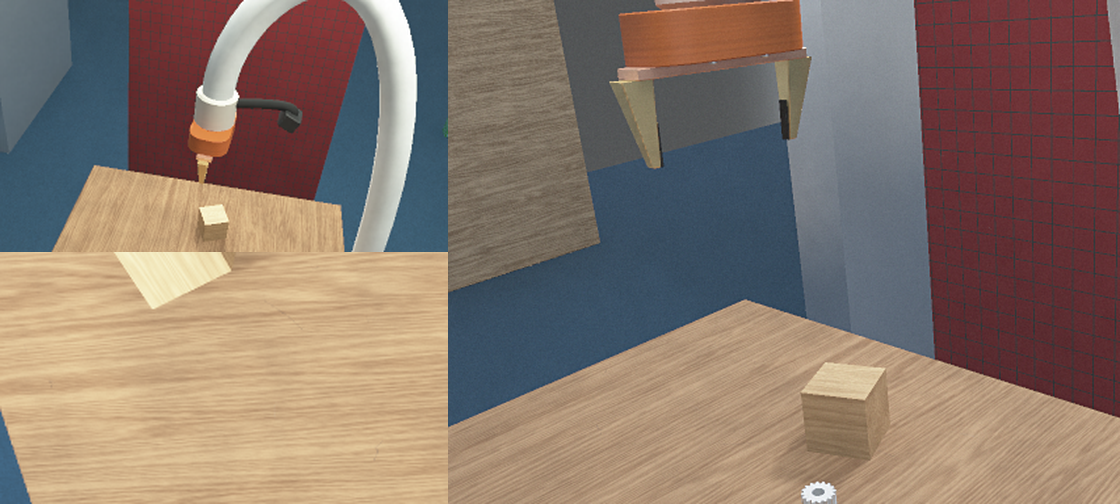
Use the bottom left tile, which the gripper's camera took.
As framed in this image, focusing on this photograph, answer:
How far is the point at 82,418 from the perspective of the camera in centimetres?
38.5

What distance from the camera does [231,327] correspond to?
0.342m

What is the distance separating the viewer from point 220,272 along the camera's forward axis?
279 mm

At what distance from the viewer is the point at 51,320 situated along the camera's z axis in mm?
351

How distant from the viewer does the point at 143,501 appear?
1.362 ft
